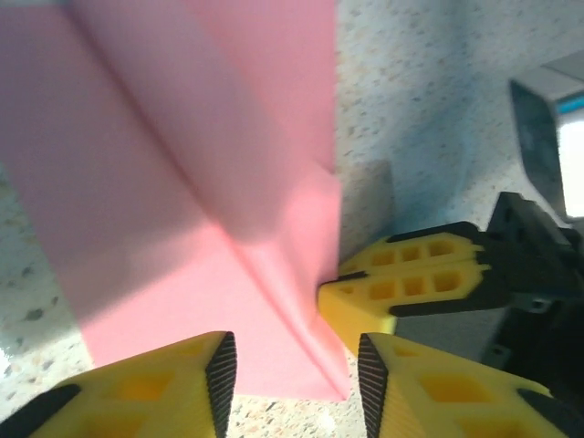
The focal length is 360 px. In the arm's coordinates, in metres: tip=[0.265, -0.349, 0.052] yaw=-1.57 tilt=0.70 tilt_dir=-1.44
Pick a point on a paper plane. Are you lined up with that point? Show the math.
Paper plane: pixel (173, 182)
Going straight down, the gripper lands at: (220, 282)
Error right in the image ≈ -0.011 m
Error up in the image ≈ 0.038 m
Image right, in the arm's axes = (cos(yaw), sin(yaw)) = (cos(-1.57), sin(-1.57)) = (0.001, -1.000)
Image up, in the arm's axes = (-sin(yaw), cos(yaw)) = (1.000, 0.001)
Move = error right × image right + error up × image up = -0.011 × (0.001, -1.000) + 0.038 × (1.000, 0.001) = (0.038, 0.011) m
Goal = tip + move = (0.265, -0.349) + (0.038, 0.011) = (0.303, -0.338) m
Length of the move = √(0.038² + 0.011²) = 0.040 m
Lined up (within 0.02 m)? 0.040 ≥ 0.02, so no
